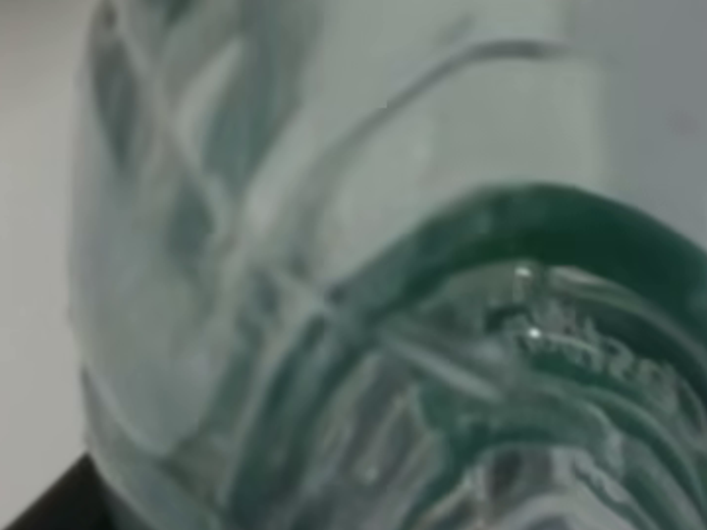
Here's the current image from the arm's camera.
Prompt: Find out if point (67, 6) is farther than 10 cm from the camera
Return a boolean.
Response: True

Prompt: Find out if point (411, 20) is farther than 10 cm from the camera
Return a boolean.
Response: True

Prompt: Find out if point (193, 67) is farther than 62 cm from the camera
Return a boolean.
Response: False

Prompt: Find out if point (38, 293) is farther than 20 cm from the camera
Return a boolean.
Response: True

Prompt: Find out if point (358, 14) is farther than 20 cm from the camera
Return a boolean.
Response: True

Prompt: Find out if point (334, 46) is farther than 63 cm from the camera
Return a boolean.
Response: False

